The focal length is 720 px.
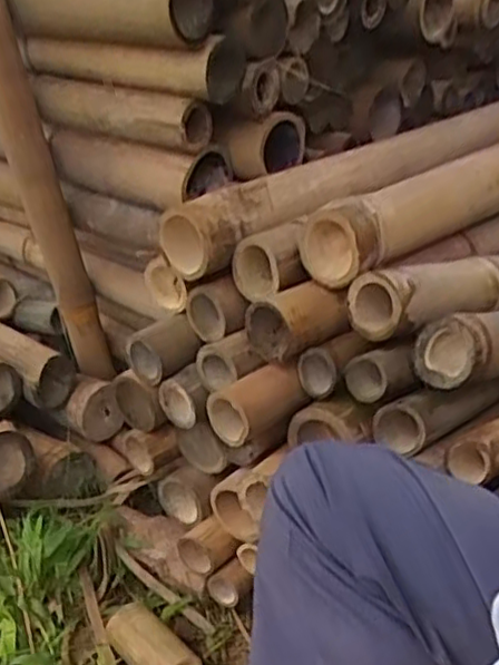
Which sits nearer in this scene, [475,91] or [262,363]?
[262,363]

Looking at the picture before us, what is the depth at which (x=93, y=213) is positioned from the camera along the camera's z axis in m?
0.966

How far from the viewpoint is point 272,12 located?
779 millimetres

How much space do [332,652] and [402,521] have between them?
0.336 ft

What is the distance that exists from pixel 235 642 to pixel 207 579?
7.4 centimetres

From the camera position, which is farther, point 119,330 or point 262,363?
point 119,330

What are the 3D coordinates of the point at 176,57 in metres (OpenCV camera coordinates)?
(-0.073, -0.251, 0.755)

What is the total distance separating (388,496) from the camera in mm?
505

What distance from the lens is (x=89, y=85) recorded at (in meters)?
0.844

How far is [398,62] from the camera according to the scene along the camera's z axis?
1014 millimetres

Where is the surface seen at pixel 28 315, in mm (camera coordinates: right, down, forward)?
(-337, -21, 1104)

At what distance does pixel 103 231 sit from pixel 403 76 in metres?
0.426

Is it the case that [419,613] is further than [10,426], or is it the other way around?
[10,426]

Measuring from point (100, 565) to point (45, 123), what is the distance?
0.525m

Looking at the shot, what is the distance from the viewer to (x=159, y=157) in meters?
0.817

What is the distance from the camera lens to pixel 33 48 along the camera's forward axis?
86.2cm

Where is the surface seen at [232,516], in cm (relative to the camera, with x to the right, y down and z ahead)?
(-1.8, 19.4, 73.8)

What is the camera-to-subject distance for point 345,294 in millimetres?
678

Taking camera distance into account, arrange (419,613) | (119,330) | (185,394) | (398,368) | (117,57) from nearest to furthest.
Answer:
(419,613) → (398,368) → (185,394) → (117,57) → (119,330)

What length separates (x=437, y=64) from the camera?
1.067 meters

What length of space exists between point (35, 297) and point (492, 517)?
31.39 inches

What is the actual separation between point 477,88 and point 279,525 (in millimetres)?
841

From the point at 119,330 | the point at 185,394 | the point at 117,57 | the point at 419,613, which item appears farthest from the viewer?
the point at 119,330
